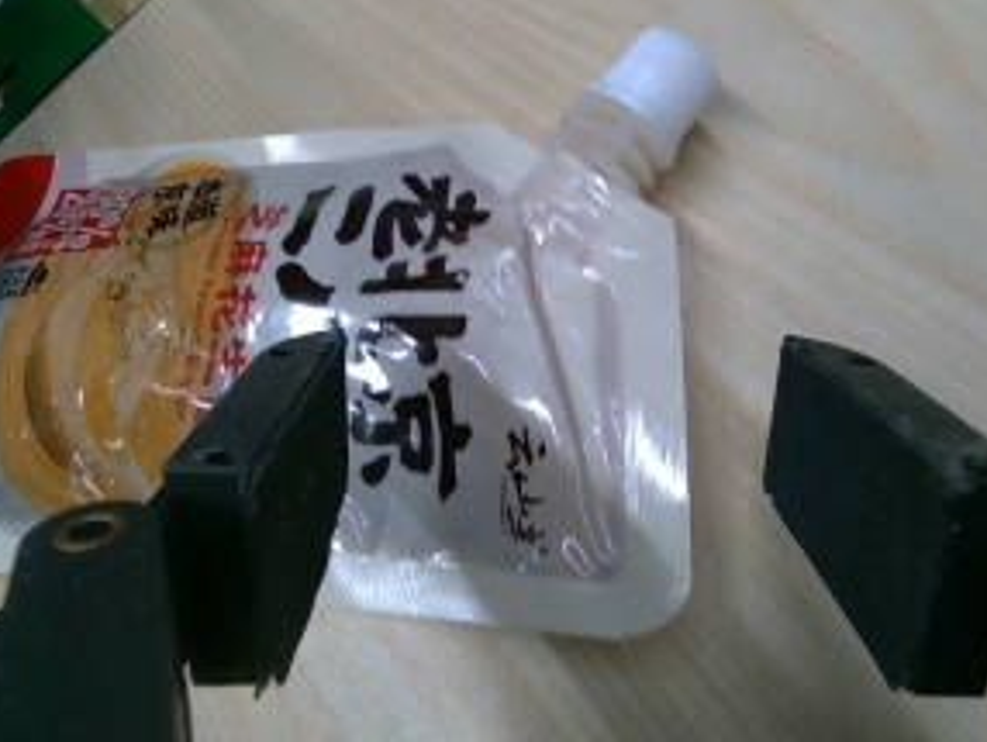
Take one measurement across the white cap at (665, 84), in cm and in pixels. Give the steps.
True span ≈ 1.7 cm
Edges: (625, 49), (698, 112)
Span in the image = √((698 − 625)² + (112 − 49)²) = 96 px
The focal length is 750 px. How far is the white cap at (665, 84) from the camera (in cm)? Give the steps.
Depth = focal length × true span ÷ span in the image = 750 × 1.7 ÷ 96 = 13.3 cm
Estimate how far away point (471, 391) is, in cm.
11.7
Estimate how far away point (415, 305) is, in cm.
12.1
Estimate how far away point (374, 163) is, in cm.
14.6
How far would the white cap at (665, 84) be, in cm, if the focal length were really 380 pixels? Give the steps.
Depth = focal length × true span ÷ span in the image = 380 × 1.7 ÷ 96 = 6.7 cm
